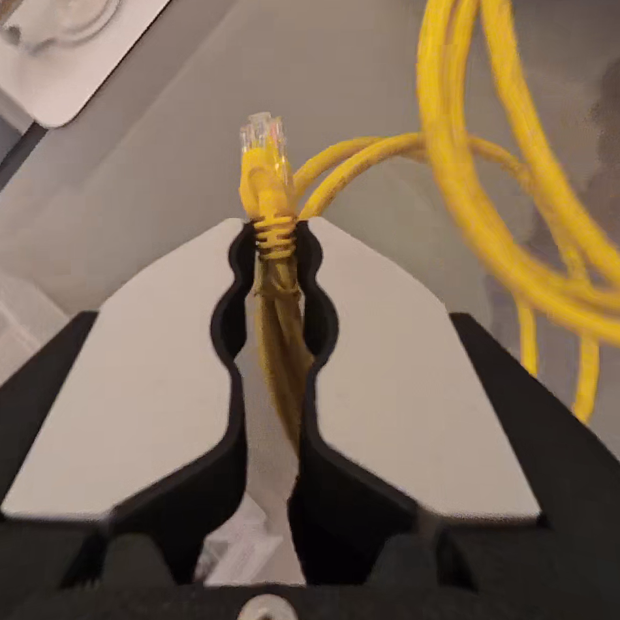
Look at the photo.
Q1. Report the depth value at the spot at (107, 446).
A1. Approximately 7.1 centimeters

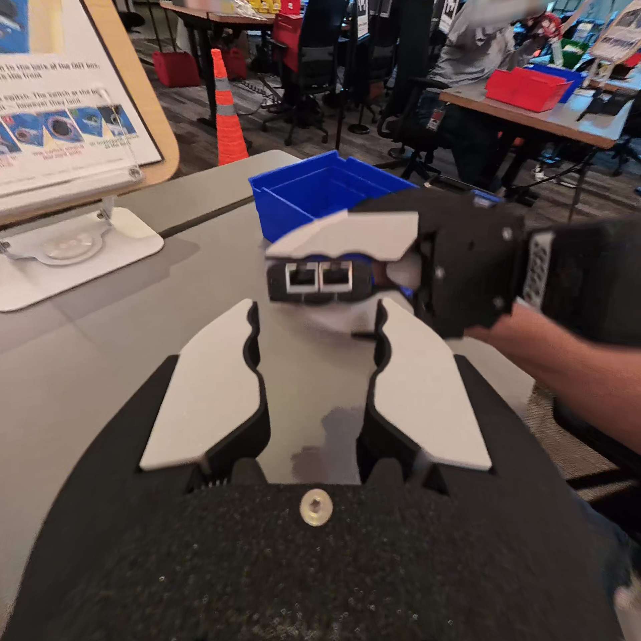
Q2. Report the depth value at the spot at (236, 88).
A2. Approximately 355.2 centimeters

